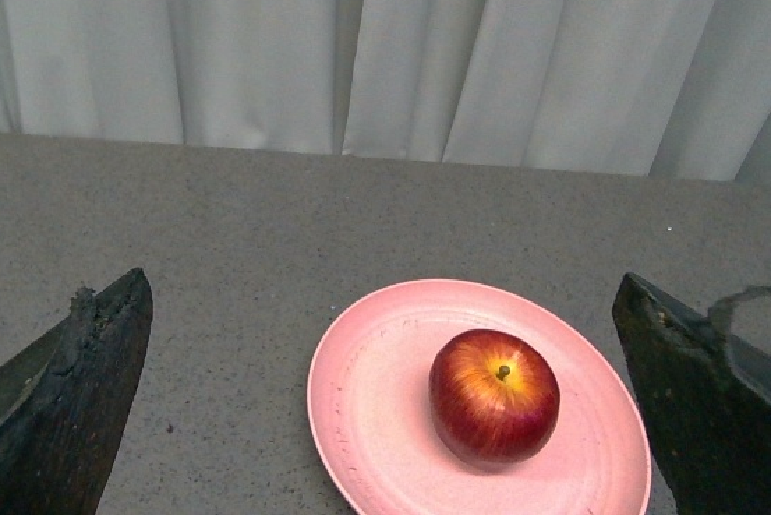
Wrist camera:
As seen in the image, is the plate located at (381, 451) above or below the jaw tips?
Below.
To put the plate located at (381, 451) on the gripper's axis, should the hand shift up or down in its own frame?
Down.
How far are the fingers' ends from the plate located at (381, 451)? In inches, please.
About 12.1 inches.
